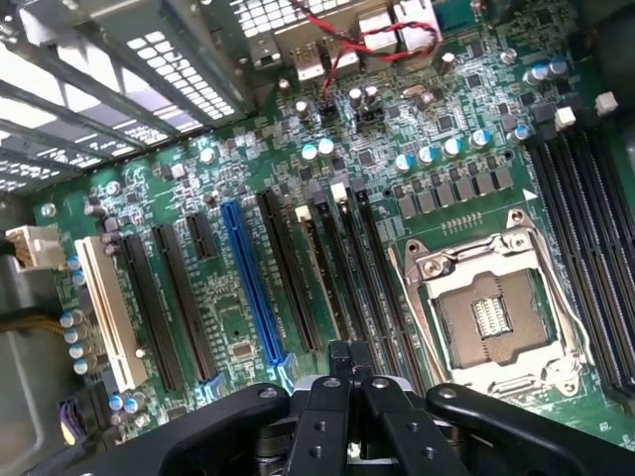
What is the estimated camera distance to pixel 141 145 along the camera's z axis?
0.690 ft

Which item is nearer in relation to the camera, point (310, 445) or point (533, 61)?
point (310, 445)

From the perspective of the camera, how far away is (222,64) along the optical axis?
6.43 inches

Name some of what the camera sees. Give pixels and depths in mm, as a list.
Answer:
- CPU socket (491,317): 204 mm
- ram (322,279): 210 mm

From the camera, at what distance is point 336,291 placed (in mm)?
210

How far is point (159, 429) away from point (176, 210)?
0.15 m

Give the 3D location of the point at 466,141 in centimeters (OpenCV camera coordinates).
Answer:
(7.9, -5.4, 20.6)

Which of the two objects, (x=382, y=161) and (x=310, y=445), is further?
(x=382, y=161)

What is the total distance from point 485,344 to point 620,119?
0.13 metres

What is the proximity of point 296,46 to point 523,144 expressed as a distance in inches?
5.02

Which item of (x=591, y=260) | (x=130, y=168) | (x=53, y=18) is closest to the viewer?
(x=53, y=18)

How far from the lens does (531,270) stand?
0.20 metres

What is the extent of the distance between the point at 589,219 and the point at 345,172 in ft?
0.42

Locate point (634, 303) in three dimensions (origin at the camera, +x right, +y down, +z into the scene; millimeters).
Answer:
(162, 31, 197)

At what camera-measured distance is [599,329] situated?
198 mm

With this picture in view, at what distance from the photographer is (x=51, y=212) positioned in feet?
0.74

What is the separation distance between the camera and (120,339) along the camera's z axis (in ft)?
0.68

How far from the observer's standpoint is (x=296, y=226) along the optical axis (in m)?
0.21
